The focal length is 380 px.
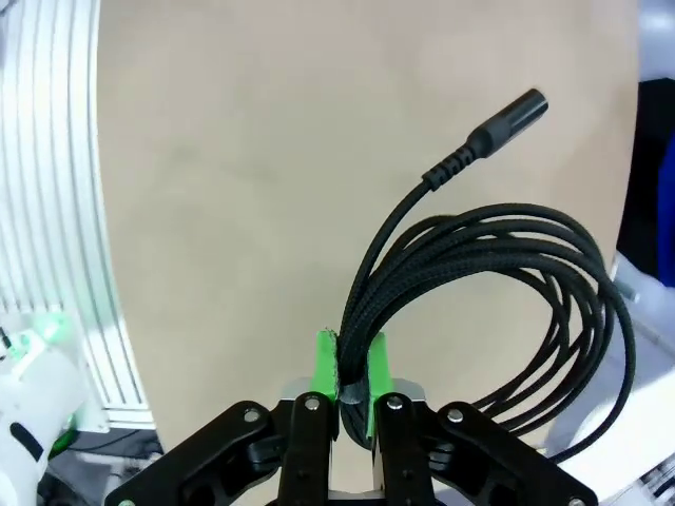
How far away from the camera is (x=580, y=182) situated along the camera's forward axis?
37.1 cm

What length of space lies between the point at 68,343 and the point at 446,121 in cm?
57.9

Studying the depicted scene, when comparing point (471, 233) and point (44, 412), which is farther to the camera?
point (44, 412)

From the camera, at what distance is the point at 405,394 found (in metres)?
0.108

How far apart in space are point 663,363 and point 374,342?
1.105 m

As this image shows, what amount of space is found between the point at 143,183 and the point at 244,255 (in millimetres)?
109

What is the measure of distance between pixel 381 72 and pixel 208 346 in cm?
30.1

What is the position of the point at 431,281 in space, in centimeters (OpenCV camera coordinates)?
(3.2, 0.7, 12.7)

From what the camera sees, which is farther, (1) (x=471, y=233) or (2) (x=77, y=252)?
(2) (x=77, y=252)

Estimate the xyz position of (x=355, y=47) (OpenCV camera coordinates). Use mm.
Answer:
(15, -176, 285)

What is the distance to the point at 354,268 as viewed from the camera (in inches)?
14.09

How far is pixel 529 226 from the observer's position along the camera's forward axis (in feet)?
0.384

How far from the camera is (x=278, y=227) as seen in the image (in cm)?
33.0

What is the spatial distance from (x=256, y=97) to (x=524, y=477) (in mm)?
301

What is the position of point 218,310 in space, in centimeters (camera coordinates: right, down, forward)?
(-11.2, 4.7, 34.9)

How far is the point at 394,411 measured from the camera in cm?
10.0

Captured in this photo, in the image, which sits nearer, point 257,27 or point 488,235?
point 488,235

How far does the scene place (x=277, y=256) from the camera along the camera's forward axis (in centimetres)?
34.0

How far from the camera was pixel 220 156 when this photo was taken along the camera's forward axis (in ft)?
0.981

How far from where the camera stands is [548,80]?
0.320 metres

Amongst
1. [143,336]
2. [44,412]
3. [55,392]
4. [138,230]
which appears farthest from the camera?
[55,392]

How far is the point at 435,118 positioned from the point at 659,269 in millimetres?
489

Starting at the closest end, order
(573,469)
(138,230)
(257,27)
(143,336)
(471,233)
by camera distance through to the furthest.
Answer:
(471,233) < (257,27) < (138,230) < (143,336) < (573,469)
